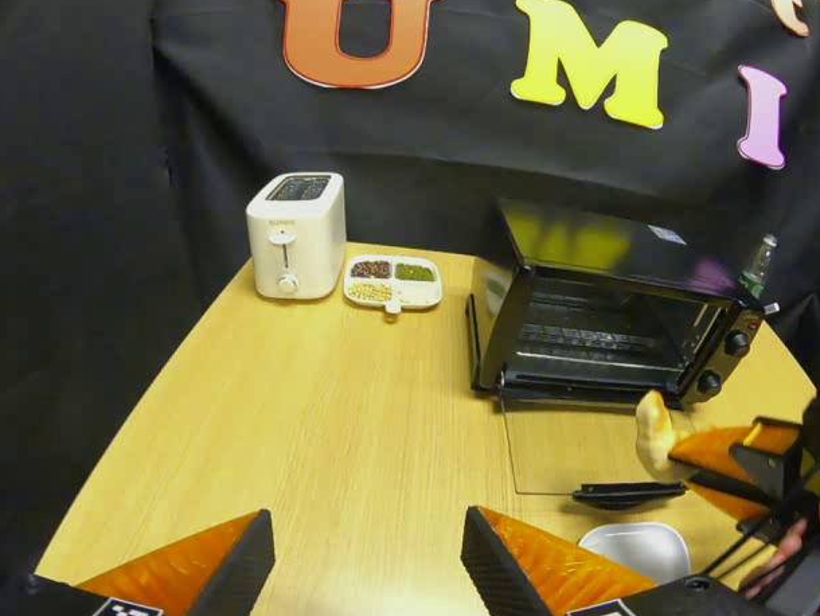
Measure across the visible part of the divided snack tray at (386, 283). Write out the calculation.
Real size ≈ 14.5 cm
Edges: (344, 281), (441, 286)
Size in pixels = √((441 - 344)² + (286 - 281)²) = 97 px
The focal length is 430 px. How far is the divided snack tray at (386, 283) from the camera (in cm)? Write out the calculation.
Depth = focal length × real size / size in pixels = 430 × 14.5 / 97 = 64.3 cm
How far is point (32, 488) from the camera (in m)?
0.56
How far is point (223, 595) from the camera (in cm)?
9.1
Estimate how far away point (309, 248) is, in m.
0.55
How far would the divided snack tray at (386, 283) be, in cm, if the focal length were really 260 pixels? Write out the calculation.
Depth = focal length × real size / size in pixels = 260 × 14.5 / 97 = 38.9 cm
